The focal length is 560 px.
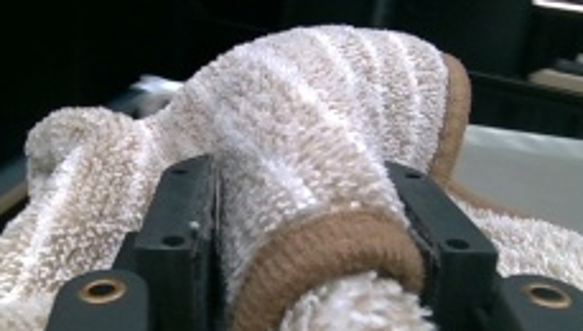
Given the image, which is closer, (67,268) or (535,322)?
(535,322)

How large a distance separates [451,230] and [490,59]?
1631 mm

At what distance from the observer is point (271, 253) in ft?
0.261

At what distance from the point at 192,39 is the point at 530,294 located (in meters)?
1.518

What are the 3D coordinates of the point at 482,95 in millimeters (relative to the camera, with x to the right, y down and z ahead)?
(386, -142, 1170)

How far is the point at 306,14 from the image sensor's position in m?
1.514

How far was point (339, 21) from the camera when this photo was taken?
1.631 meters

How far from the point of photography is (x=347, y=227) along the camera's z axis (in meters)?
0.079

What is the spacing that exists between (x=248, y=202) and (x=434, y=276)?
0.100 feet

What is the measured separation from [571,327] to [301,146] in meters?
0.047

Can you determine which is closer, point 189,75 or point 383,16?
point 189,75

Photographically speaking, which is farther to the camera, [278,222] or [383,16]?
[383,16]

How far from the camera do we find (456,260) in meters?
0.078

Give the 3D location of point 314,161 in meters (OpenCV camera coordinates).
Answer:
(0.004, -0.001, 0.091)

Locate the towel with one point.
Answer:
[316,120]

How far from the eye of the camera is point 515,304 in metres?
0.071

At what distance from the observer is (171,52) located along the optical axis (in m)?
1.503

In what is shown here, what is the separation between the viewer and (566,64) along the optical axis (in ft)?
4.602
